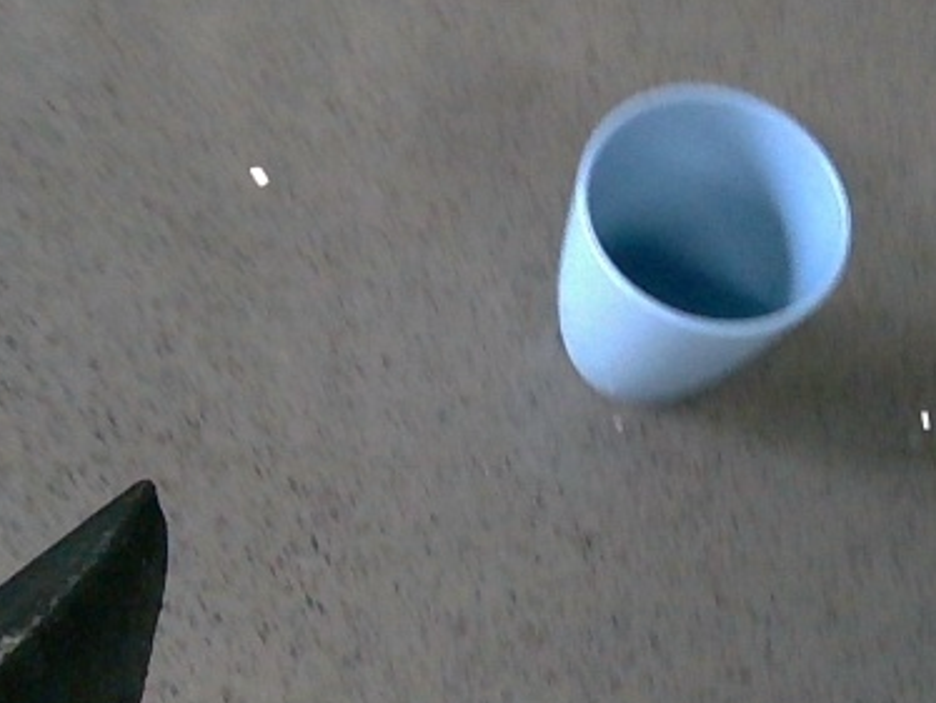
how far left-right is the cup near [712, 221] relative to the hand right by 7.0 centimetres
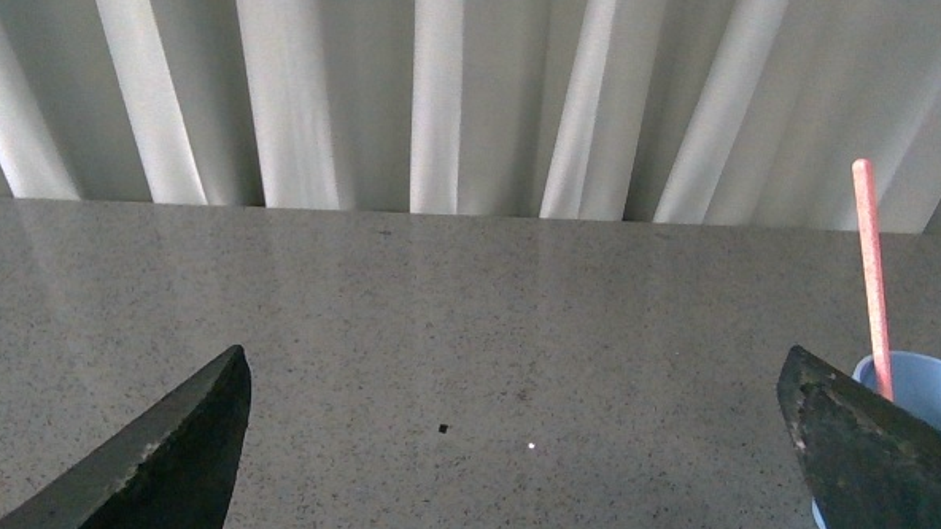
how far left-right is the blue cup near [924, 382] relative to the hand right by 25.4 centimetres
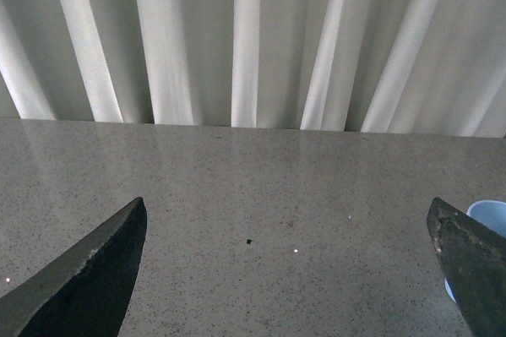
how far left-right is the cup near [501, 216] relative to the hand right by 25.2 centimetres
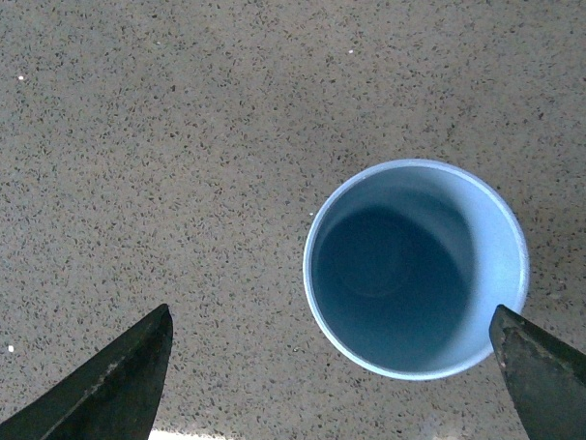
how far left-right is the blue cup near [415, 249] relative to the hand right by 6.7 centimetres
